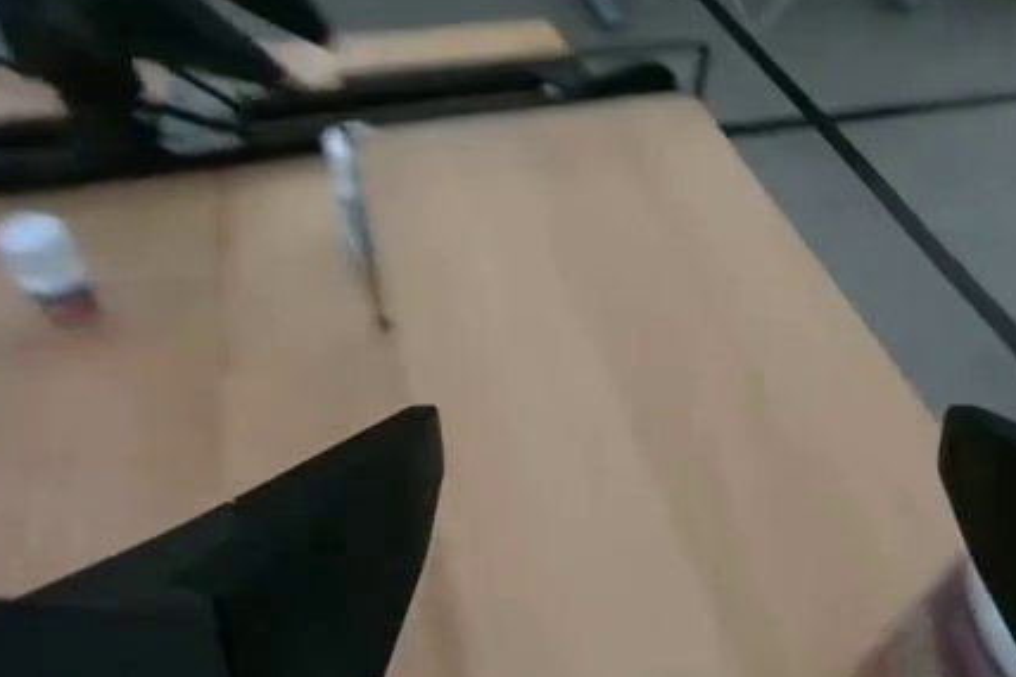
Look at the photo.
Guess the length of the smaller bottle at (29, 238). [inches] 3 inches
the smaller bottle at (29, 238) broader than 0.7 inches
Return a boolean. True
Along the viewing direction, how far away is the smaller bottle at (29, 238)? [inches] 17 inches
